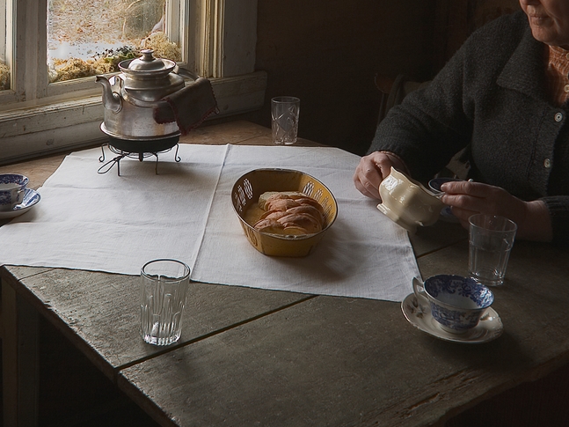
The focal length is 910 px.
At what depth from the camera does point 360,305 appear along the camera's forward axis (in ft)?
5.18

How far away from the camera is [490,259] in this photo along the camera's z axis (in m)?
1.67

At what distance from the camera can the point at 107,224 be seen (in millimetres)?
1833

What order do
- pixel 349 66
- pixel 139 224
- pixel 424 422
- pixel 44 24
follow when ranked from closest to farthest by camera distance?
pixel 424 422, pixel 139 224, pixel 44 24, pixel 349 66

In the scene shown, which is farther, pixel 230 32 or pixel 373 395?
pixel 230 32

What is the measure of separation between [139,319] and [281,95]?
5.01 ft

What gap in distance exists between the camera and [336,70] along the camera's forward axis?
3.01 meters

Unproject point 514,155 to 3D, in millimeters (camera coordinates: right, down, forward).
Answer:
(539, -136, 2142)

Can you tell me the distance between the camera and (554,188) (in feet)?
6.84

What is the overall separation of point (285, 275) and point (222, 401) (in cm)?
41

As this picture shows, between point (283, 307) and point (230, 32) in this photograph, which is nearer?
point (283, 307)

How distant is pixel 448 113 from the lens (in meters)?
2.30

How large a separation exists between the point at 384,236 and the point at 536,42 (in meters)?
0.65

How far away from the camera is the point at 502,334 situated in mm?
1508

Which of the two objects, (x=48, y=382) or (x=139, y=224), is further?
(x=48, y=382)

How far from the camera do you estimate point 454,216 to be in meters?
1.91

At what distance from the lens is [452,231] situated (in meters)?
1.93

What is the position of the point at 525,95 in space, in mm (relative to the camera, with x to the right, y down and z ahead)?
(563, -275, 2134)

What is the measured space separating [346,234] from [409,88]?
101 centimetres

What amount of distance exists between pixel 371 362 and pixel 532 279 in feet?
1.50

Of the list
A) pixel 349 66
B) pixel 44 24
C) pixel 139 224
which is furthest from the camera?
pixel 349 66

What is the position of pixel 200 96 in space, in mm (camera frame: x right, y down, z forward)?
(-201, -282, 2193)

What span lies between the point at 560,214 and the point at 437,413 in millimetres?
687
